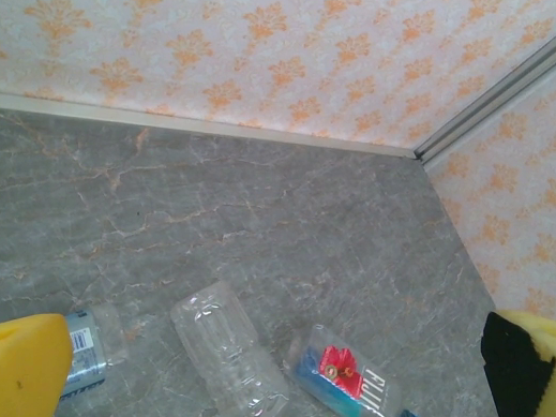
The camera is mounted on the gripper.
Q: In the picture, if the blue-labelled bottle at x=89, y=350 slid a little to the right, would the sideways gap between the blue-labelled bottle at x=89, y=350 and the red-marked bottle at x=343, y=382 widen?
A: no
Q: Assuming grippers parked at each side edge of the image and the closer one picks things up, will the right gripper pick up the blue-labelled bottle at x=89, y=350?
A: no
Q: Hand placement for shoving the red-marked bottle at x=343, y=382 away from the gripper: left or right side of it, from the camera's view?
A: left
